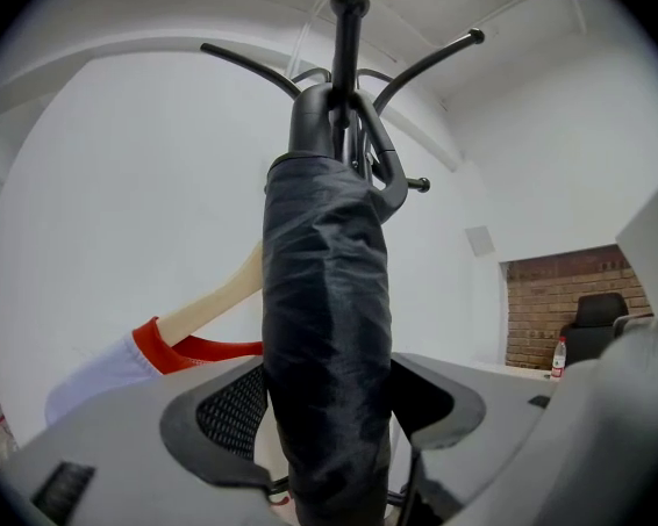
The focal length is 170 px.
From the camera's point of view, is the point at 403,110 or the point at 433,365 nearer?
the point at 433,365

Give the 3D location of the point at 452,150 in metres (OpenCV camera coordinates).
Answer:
(1.011, -0.927, 1.120)

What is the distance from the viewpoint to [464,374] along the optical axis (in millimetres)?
61

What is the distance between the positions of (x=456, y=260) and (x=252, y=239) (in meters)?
1.07

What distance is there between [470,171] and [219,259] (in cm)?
174.5

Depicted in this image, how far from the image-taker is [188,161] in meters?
0.35

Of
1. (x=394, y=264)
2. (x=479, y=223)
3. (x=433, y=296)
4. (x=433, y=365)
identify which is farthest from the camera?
(x=479, y=223)

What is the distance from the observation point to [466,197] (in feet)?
3.58

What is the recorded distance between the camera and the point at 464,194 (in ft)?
3.63

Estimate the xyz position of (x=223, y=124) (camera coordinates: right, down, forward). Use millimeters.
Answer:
(-313, -417, 399)

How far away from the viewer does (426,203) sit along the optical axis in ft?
2.72

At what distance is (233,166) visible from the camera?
0.40 m

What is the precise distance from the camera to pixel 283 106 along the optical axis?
1.646ft

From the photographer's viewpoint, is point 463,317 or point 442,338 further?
point 463,317

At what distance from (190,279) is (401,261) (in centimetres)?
66.9

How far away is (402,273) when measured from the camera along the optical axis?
643 mm

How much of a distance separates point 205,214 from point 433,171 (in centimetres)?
124.1

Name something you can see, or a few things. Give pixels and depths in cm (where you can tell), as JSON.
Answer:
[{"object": "coat rack", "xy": [344, 38]}, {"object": "umbrella", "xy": [327, 352], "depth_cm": 7.2}]
